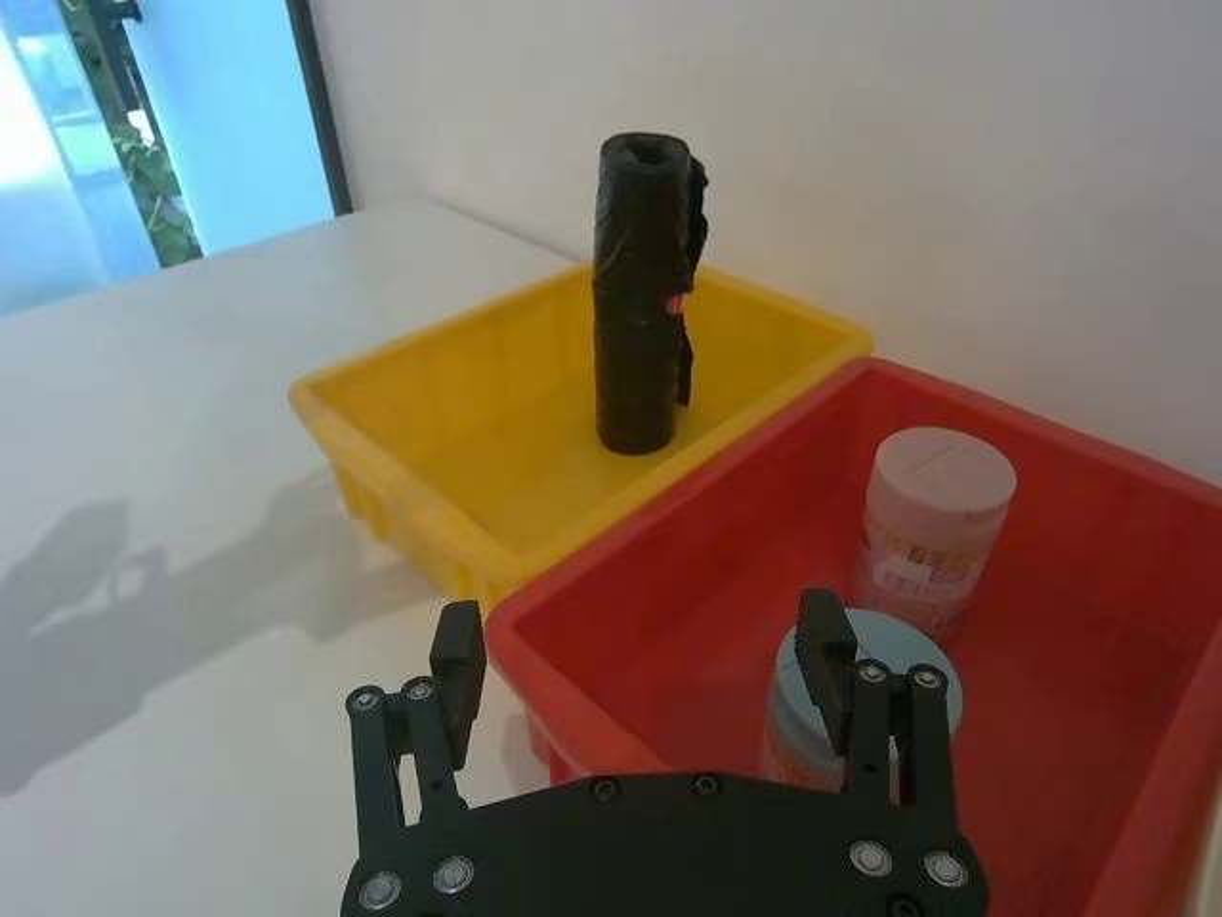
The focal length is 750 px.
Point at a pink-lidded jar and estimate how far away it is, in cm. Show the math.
Pixel: (940, 491)
Edge pixels: (866, 507), (991, 549)
Apparent size = sqrt((991 - 866)**2 + (549 - 507)**2) = 132 px
Actual size ~ 4.6 cm
Distance = focal length * actual size / apparent size = 750 * 4.6 / 132 = 26.1 cm
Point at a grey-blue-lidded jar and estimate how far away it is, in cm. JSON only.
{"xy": [799, 755], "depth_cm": 20.0}
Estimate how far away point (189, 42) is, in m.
1.02
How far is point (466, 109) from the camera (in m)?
0.65
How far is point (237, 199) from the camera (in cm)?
115.8
